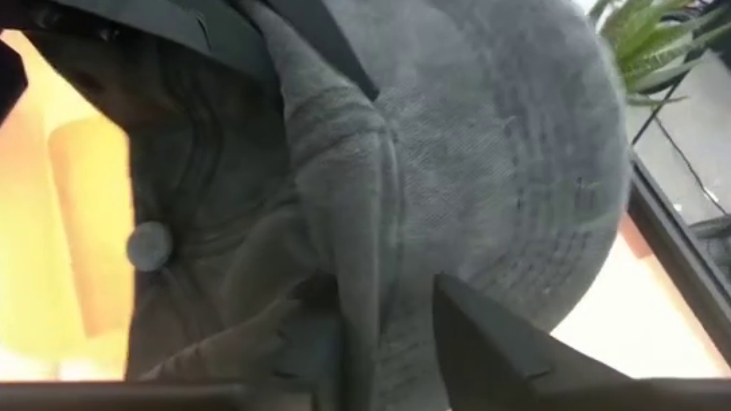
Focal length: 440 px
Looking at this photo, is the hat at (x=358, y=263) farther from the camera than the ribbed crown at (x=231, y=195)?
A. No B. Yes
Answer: A. No
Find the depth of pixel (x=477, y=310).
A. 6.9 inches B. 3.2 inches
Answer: B. 3.2 inches
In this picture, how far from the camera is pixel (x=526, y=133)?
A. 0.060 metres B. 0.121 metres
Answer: B. 0.121 metres
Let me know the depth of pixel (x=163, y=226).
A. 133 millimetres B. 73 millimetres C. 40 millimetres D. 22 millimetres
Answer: A. 133 millimetres
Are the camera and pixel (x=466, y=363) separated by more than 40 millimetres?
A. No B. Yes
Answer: B. Yes
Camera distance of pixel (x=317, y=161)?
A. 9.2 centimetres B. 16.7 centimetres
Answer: A. 9.2 centimetres
